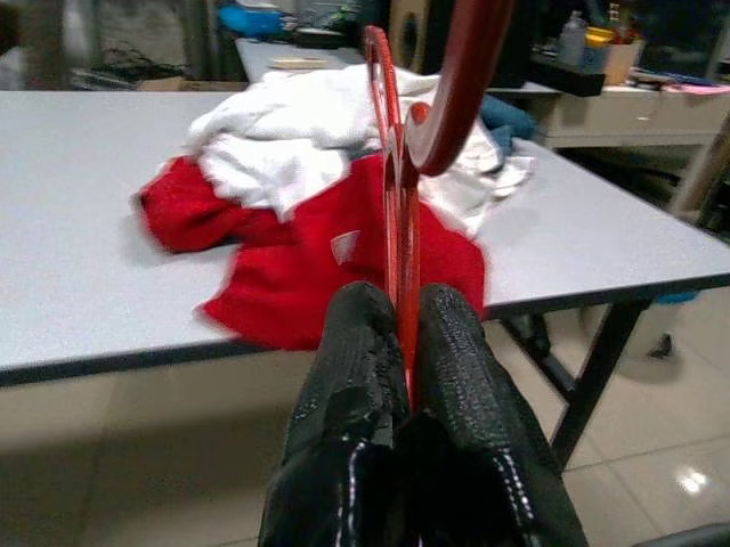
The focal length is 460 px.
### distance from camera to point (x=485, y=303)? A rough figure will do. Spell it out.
three hundred nineteen millimetres

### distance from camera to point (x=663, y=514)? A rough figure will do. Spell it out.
nine hundred sixty-eight millimetres

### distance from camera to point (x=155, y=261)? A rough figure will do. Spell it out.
three hundred fifty-seven millimetres

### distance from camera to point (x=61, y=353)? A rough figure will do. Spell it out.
two hundred sixty-nine millimetres

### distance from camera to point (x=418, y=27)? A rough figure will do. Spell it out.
nine hundred sixty-six millimetres

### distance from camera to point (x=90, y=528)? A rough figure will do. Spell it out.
eight hundred sixty-three millimetres

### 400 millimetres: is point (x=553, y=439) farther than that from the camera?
yes

